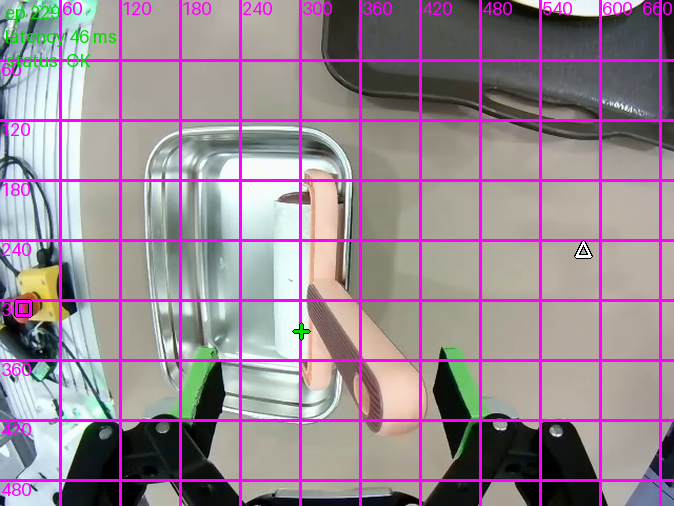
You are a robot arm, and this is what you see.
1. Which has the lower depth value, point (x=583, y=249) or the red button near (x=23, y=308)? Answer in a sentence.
Point (x=583, y=249) is closer to the camera.
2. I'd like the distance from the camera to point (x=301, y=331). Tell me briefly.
Somewhere near 228 millimeters.
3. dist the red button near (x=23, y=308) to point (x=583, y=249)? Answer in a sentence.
The distance is about 633 millimeters.
